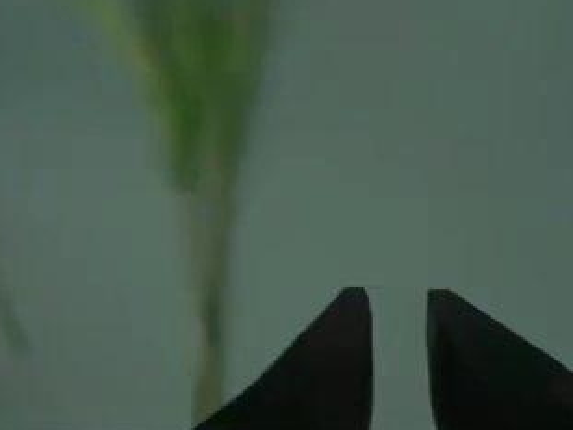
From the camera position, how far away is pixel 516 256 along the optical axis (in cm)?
20.0

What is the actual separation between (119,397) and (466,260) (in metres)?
0.26

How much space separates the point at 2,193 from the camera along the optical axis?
0.41 m

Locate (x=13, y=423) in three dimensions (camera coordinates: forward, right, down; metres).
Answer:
(0.483, -0.207, 0.160)

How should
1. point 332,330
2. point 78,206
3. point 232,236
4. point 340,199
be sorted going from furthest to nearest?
1. point 78,206
2. point 232,236
3. point 340,199
4. point 332,330

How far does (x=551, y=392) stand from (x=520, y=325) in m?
0.15

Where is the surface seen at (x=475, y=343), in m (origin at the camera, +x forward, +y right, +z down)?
(0.080, 0.026, 0.018)

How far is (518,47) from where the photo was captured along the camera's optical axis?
0.18 metres

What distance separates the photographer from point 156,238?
0.32m

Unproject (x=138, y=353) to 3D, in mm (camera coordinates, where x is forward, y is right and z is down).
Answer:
(357, -84, 79)

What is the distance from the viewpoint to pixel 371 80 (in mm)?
220

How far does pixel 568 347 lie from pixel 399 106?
0.10 m

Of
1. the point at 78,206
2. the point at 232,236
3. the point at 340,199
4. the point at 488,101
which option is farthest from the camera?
the point at 78,206

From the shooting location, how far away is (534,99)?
0.18 m

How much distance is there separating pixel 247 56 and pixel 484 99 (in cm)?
10.4

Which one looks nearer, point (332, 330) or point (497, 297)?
point (332, 330)

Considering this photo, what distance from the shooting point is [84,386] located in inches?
15.94

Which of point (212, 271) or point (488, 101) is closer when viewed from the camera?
point (488, 101)

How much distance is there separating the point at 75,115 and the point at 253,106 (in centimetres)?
12.9

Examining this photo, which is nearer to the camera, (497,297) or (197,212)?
(497,297)

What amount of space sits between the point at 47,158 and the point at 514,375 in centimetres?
34.3

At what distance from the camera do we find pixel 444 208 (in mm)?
213

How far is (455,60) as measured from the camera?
0.650 feet
